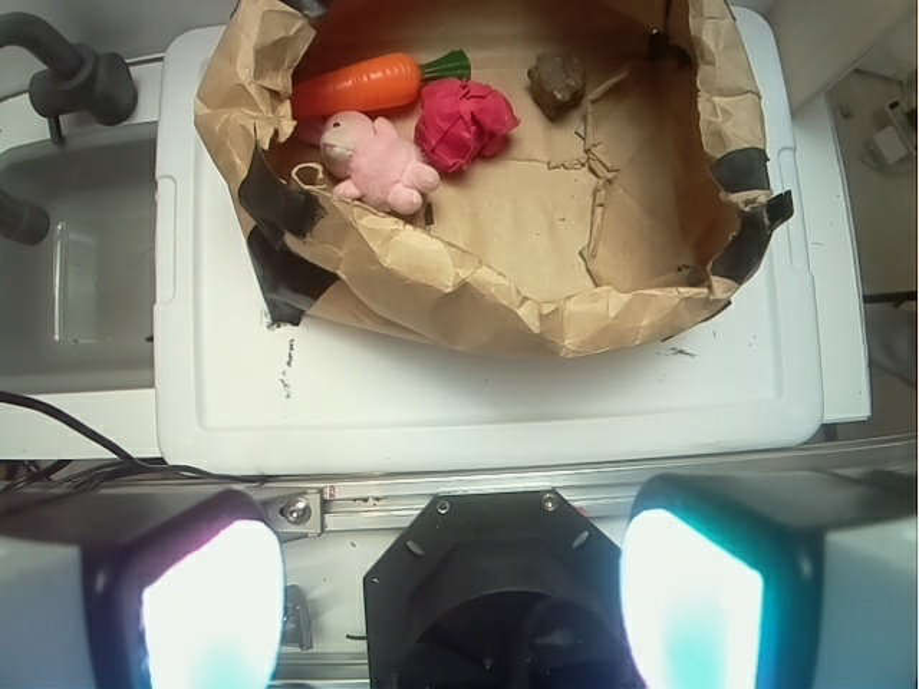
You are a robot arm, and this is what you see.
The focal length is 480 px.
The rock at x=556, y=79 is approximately 3.5cm in width.
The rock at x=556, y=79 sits 27.7cm from the camera.
